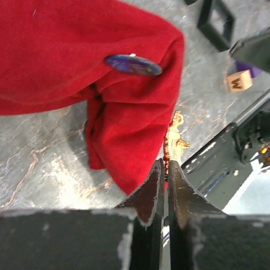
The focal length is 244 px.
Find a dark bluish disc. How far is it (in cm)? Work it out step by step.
Position in the image: (134, 64)
Edges: (106, 59), (162, 70)
Size in pixels = sqrt((162 - 106)^2 + (70 - 59)^2) = 57 px
True size: about 4.2 cm
Depth = focal length * true size / size in pixels = 244 * 4.2 / 57 = 18.0 cm
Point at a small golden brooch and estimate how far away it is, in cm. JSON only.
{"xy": [174, 141], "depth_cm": 14.7}
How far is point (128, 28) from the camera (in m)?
0.187
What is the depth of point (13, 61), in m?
0.162
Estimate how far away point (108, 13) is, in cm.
18.1
